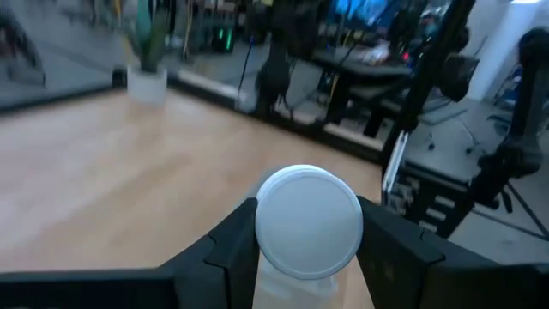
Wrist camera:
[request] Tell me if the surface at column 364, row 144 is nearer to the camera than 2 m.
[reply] yes
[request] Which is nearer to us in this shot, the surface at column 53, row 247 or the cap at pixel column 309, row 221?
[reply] the cap at pixel column 309, row 221
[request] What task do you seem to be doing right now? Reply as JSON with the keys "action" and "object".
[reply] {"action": "holding", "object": "item with a round white top"}
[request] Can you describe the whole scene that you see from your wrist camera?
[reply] My dark gripper fingers are closed around an object with a round white top, above a light wood-coloured table. Behind the table are black robot arms and frames, a potted plant in a white pot, and a blurry workspace with chairs and equipment.
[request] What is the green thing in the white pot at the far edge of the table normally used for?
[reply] A potted plant like that is normally used for decoration.
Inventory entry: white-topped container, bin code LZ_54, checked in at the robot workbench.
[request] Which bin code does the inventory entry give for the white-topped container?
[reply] The inventory entry gives the bin code LZ_54.
